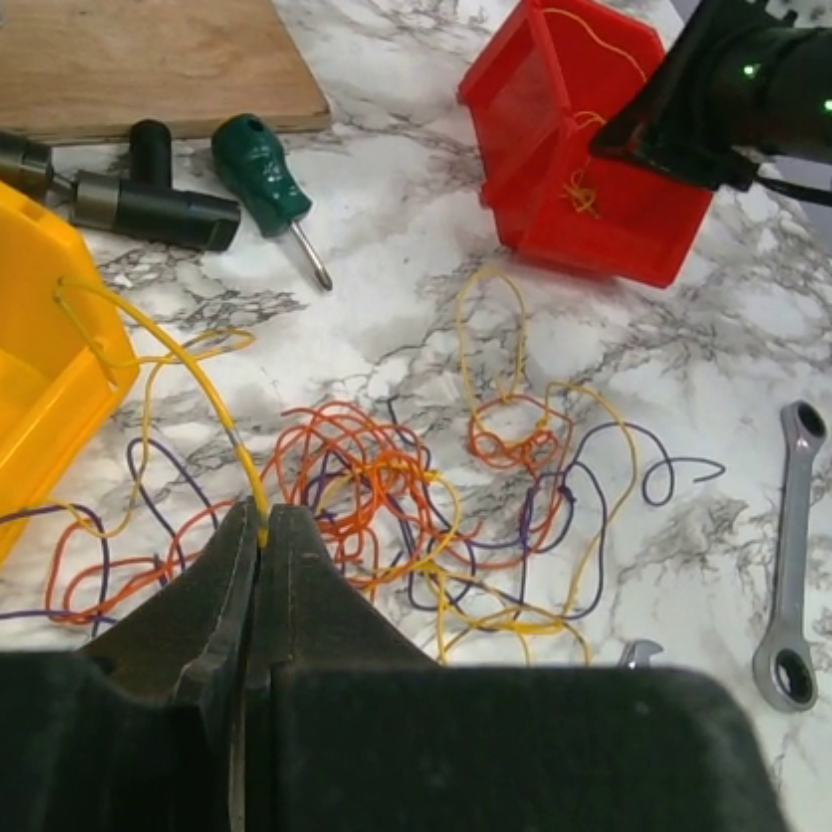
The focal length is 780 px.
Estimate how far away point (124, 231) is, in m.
0.357
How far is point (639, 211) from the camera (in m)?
0.508
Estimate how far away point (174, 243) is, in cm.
36.9
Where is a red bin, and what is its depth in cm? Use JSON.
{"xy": [550, 174], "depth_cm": 43.2}
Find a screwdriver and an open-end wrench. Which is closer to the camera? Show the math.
Screwdriver: pixel (249, 158), depth ≈ 38.2 cm
Open-end wrench: pixel (781, 661), depth ≈ 43.3 cm
Compare the depths: 38.2 < 43.3
Closer: screwdriver
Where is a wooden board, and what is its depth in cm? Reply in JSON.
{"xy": [126, 30], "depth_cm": 40.3}
